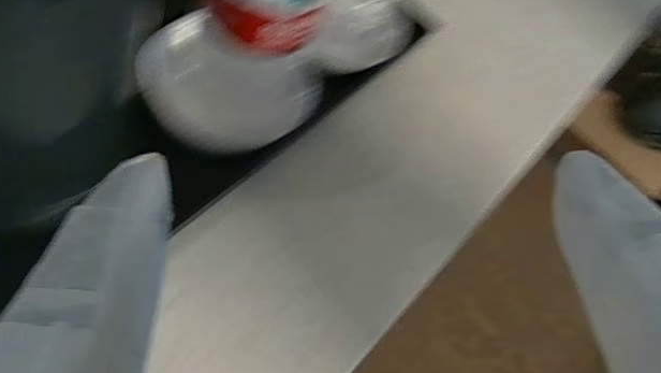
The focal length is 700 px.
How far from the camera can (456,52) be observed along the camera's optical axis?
52.6 cm

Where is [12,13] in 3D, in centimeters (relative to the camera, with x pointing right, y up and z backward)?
(-11.6, 6.3, -25.1)

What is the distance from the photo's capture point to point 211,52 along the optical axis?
393mm

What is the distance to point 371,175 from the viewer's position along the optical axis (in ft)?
1.447

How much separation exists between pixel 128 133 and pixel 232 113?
6.1 centimetres

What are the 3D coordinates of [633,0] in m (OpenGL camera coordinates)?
(0.268, 0.164, -0.633)

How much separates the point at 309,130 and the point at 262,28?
9.6 centimetres

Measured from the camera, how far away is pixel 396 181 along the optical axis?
0.445 meters

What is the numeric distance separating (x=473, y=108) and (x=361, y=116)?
9.1 centimetres

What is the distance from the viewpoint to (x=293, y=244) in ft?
1.307

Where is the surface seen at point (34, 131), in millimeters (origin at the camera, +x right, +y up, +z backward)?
(-132, 24, -306)

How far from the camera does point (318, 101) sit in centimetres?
45.3

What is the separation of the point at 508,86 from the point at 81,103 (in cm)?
32.5

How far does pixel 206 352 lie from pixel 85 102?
13.7cm

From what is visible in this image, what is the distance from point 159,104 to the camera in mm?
397

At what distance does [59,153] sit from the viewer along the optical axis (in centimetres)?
32.7

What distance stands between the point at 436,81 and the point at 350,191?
0.408 feet

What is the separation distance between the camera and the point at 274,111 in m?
0.417
